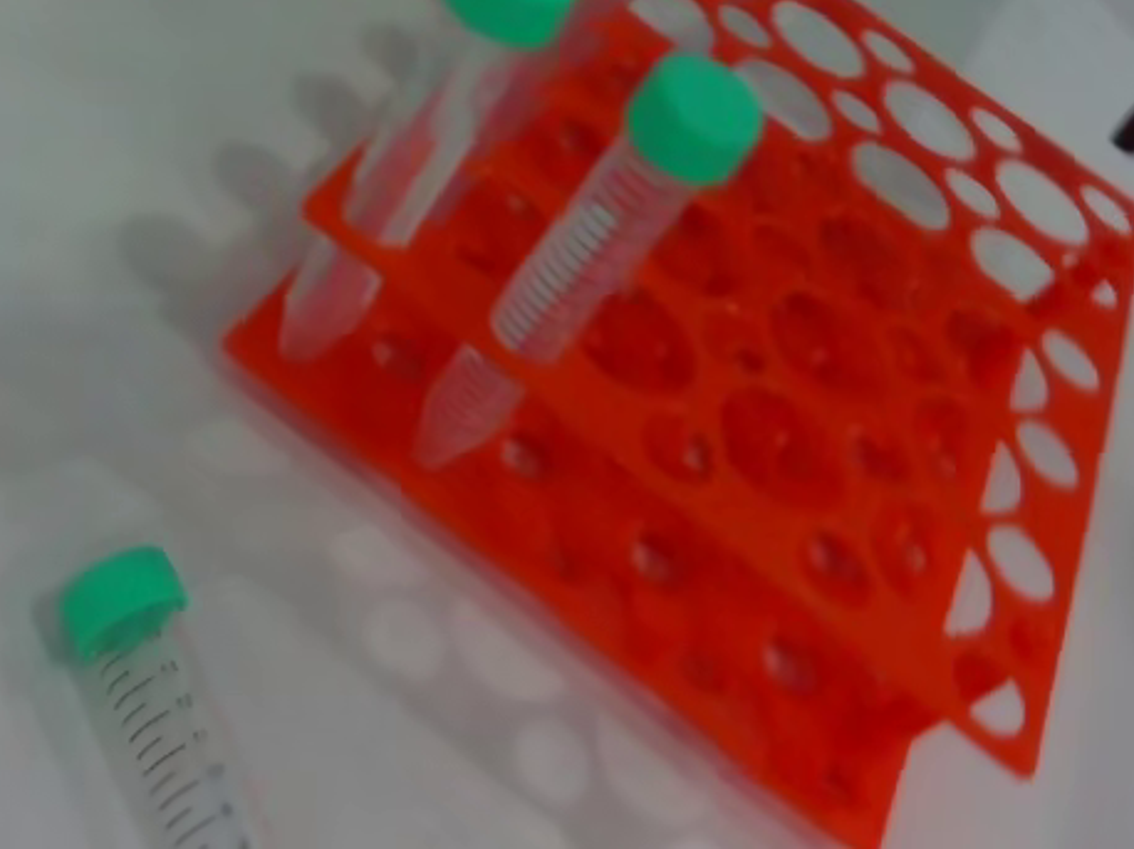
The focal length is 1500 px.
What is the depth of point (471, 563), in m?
0.319
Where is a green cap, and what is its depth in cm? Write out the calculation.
Location: (694, 120)
Endpoints: (642, 85), (745, 154)
Size in pixels = √((745 - 642)² + (154 - 85)²) = 124 px
Actual size ≈ 2.0 cm
Distance = focal length × actual size / size in pixels = 1500 × 2.0 / 124 = 24.2 cm
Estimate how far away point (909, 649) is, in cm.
28.1
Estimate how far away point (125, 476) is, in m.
0.296
